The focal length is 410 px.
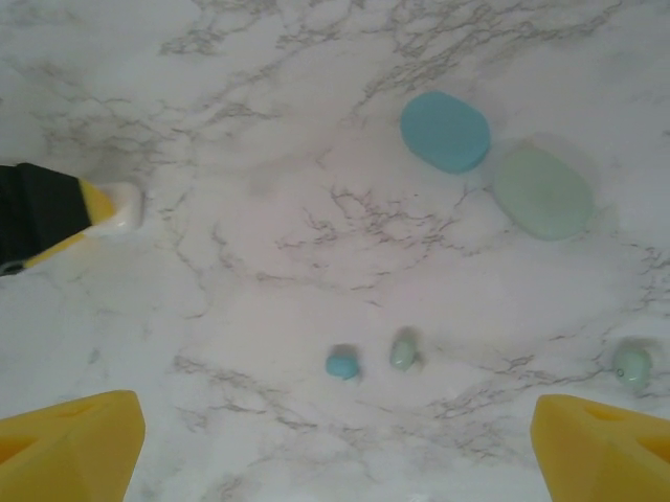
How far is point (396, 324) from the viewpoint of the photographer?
0.278 m

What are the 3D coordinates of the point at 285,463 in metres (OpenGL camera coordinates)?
(-0.035, -0.148, -0.289)

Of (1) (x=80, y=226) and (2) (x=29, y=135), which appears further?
(2) (x=29, y=135)

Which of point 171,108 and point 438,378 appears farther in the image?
point 171,108

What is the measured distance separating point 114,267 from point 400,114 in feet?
0.877

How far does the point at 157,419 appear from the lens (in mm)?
323

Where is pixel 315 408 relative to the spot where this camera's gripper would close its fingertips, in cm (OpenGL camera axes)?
(-1.4, -7.2, -19.4)

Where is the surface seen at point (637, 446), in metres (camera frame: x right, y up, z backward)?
(0.049, -0.031, -0.067)

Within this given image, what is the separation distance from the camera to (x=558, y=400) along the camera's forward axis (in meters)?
0.085

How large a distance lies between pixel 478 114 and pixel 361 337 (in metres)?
0.163

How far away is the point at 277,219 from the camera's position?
0.313 meters

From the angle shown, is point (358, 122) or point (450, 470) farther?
point (358, 122)

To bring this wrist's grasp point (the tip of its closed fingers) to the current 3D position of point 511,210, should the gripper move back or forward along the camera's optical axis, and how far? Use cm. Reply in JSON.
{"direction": "forward", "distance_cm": 15.2}

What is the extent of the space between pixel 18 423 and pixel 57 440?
0.013 m

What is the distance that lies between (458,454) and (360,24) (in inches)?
12.23

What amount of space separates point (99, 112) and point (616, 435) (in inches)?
17.27

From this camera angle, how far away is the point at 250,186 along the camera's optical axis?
323mm

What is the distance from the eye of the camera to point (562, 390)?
0.803 feet

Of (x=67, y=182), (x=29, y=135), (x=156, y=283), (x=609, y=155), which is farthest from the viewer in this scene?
(x=29, y=135)

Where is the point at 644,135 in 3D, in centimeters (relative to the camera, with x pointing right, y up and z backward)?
(18.7, 7.2, -24.8)

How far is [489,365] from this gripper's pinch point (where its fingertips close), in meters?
0.194

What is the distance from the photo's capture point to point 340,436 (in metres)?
0.280

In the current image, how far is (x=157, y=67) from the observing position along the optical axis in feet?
1.198

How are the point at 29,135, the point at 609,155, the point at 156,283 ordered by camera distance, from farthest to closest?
the point at 29,135 → the point at 156,283 → the point at 609,155

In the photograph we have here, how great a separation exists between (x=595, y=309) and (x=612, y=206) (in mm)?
63

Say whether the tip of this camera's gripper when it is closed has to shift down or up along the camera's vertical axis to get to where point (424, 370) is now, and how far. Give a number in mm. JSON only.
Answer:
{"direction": "down", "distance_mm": 41}

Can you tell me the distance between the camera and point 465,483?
25.4 centimetres
